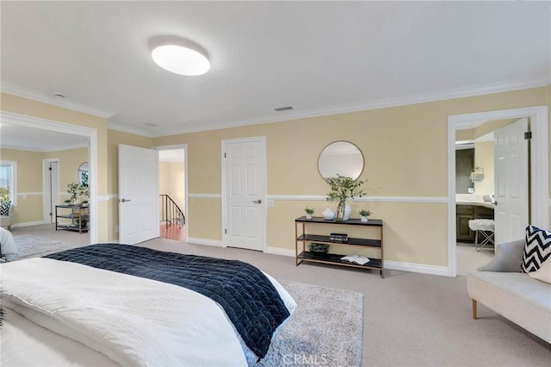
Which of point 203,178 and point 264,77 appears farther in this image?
point 203,178

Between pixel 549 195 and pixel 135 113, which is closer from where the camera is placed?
pixel 549 195

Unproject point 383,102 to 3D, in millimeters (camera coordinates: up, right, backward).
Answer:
(1174, 1576, -3412)

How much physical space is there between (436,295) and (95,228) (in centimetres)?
477

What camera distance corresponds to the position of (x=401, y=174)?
339 cm

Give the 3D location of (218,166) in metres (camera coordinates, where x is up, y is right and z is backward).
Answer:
(0.34, -1.15, -4.70)

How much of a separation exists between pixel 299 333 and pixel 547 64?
3.65 meters

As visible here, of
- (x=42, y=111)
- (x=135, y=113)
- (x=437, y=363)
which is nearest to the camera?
(x=437, y=363)

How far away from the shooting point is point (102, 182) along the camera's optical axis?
377cm

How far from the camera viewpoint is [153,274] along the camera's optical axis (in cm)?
146

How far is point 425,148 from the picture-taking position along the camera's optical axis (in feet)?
10.7

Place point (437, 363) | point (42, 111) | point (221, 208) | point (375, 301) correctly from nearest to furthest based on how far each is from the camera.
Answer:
point (437, 363) → point (375, 301) → point (42, 111) → point (221, 208)

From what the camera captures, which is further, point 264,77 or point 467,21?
point 264,77

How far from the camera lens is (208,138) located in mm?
4777

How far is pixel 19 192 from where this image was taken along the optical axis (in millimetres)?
5066

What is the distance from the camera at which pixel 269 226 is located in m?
4.25

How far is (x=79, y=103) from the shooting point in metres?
3.41

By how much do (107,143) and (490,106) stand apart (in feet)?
19.0

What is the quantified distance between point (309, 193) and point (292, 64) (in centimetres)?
213

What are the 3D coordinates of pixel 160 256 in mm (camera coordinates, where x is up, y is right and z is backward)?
(-578, -913, -1858)

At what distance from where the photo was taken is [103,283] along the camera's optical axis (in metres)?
1.30

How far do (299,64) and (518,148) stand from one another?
10.0 ft

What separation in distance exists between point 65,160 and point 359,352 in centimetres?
638
